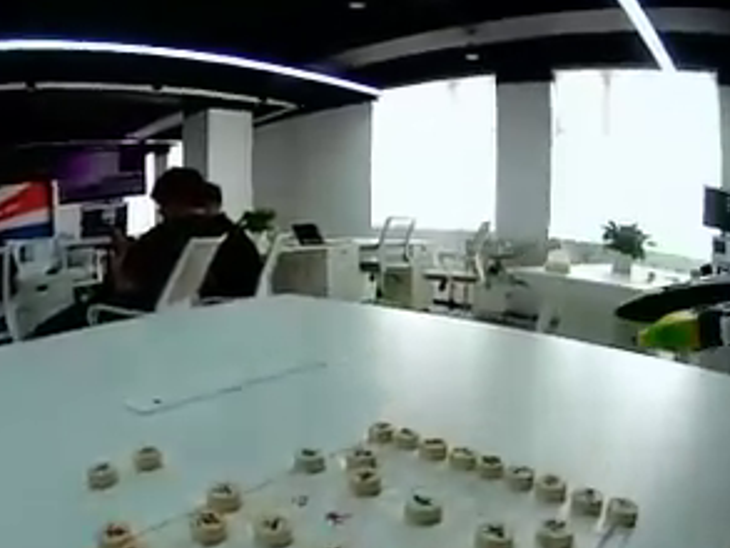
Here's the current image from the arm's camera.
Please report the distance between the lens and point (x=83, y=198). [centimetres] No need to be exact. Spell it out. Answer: two hundred ninety-seven centimetres
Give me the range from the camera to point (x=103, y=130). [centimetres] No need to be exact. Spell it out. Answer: five hundred eighty-seven centimetres
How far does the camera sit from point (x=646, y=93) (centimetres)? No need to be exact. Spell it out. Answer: three hundred ninety-seven centimetres
